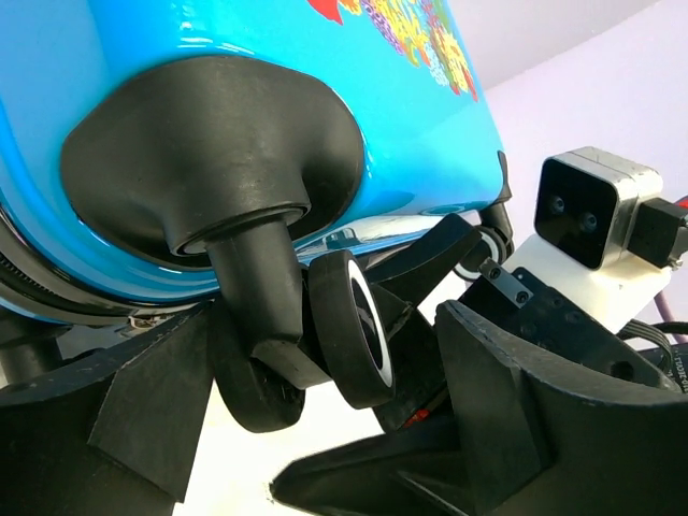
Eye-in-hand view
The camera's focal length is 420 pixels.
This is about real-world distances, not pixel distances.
Work out how far the point at (x=659, y=476) is from the point at (x=159, y=217).
around 11.9 cm
Work out how far the point at (x=223, y=377) is from the point at (x=142, y=200).
around 5.7 cm
Work out how far the point at (x=22, y=138) is from the point at (x=459, y=389).
around 14.5 cm
